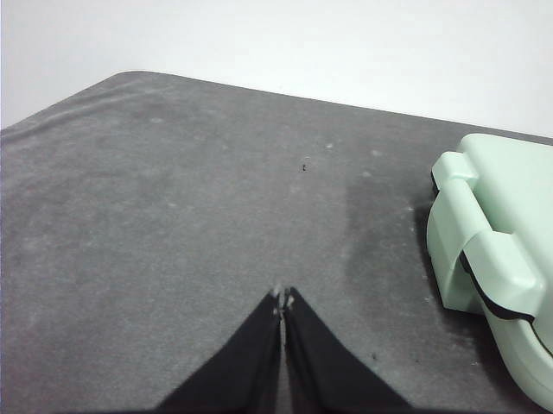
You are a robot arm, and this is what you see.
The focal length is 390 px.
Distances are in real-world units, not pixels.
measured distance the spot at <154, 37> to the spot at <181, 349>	0.61 meters.
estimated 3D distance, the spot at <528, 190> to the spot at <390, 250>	0.12 meters.
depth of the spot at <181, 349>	0.24 meters.
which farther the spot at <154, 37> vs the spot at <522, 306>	The spot at <154, 37>.
